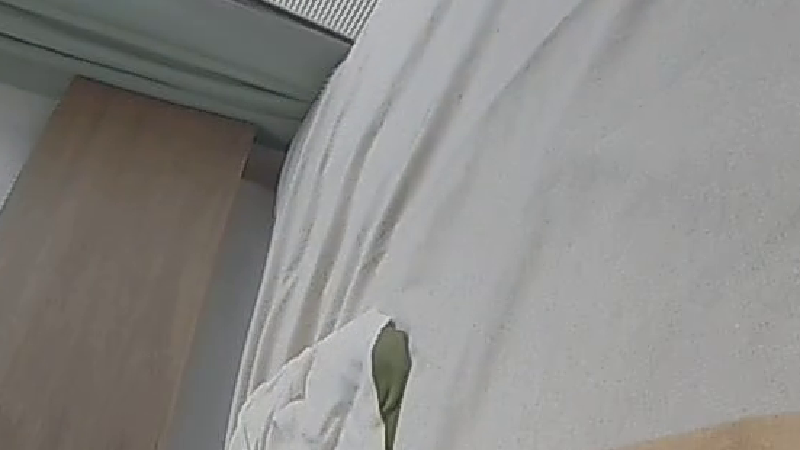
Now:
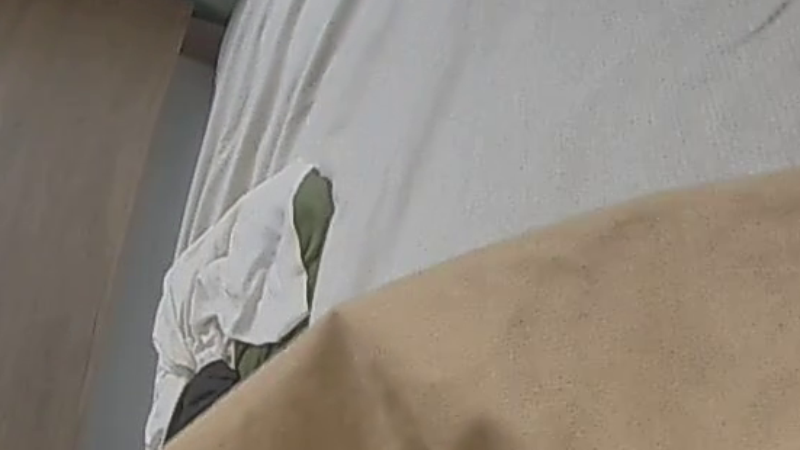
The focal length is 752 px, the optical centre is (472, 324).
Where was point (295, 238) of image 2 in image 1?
[373, 390]
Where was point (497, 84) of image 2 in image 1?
[579, 270]
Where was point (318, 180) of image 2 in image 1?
[395, 334]
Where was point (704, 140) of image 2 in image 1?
[787, 361]
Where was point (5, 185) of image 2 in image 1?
[71, 303]
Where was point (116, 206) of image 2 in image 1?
[179, 328]
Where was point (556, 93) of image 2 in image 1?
[641, 290]
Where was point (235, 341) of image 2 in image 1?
out of view
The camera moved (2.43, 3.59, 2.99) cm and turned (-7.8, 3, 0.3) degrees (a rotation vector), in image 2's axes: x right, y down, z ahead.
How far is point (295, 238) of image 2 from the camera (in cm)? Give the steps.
In image 1: (373, 390)
Lens distortion: small
Corrected for the turn = (373, 390) rotated by (7.8, -3, -0.3) degrees = (333, 288)
Parallax in y = 288 − 238 = 50 px
Pixels from centre = 288 − 324 = -36 px
Depth = (focal length × move down − pixels from centre × move ahead) / parallax = (752 × 3.59 − (-36) × 2.99) / 50 = (2699.68 − (-107.64)) / 50 = 2807.32 / 50 = 56.1 cm
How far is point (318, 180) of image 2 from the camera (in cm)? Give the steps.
In image 1: (395, 334)
Lens distortion: small
Corrected for the turn = (395, 334) rotated by (7.8, -3, -0.3) degrees = (354, 231)
Parallax in y = 231 − 180 = 51 px
Pixels from centre = 231 − 324 = -93 px
Depth = (focal length × move down − pixels from centre × move ahead) / parallax = (752 × 3.59 − (-93) × 2.99) / 51 = (2699.68 − (-278.07)) / 51 = 2977.75 / 51 = 58.4 cm
